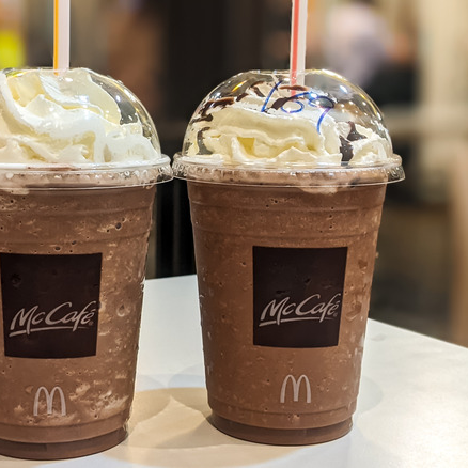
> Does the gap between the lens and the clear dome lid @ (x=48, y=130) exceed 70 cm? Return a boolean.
False
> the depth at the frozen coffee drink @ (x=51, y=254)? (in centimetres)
Roughly 48.9 cm.
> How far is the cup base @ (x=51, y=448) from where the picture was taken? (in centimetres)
Roughly 50.7 cm.
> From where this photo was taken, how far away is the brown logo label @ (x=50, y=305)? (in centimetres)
Roughly 49.4 cm.
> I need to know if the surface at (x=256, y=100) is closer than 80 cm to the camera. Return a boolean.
True
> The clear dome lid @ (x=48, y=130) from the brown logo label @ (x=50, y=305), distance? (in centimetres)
Roughly 7.0 cm.
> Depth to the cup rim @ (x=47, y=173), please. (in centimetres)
Roughly 48.0 cm.
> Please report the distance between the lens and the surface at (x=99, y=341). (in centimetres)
Roughly 50.5 cm.
